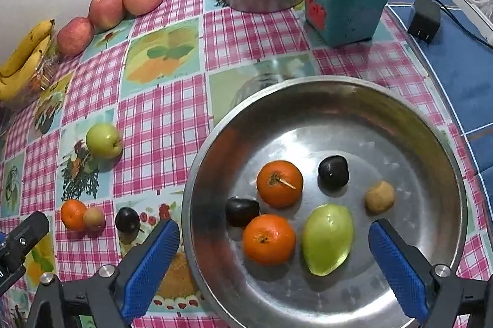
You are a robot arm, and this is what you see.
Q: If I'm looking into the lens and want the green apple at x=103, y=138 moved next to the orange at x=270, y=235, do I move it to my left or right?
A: left
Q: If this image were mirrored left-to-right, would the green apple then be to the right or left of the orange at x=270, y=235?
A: right
